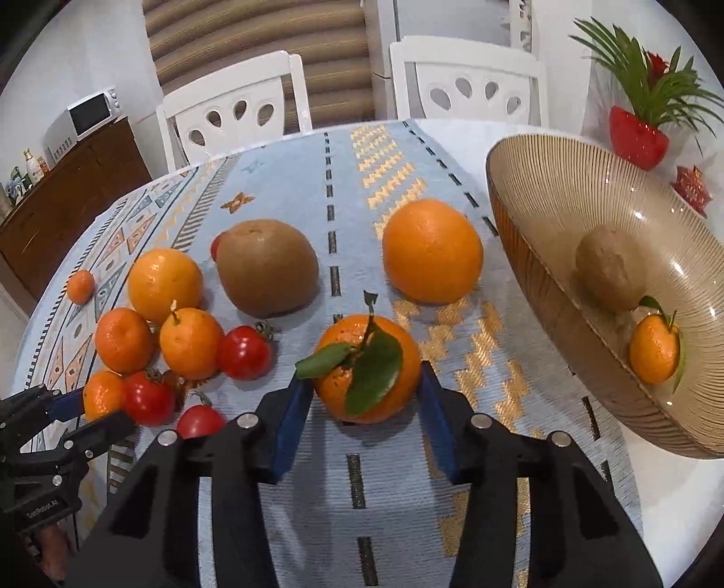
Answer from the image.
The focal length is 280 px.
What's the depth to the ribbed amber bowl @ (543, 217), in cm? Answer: 17.4 centimeters
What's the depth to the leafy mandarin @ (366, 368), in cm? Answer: 10.0 centimeters
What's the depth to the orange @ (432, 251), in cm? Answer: 12.7 centimeters
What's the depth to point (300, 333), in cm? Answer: 15.8 centimeters
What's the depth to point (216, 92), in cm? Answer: 41.6 centimeters
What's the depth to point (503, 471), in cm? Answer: 5.4 centimeters
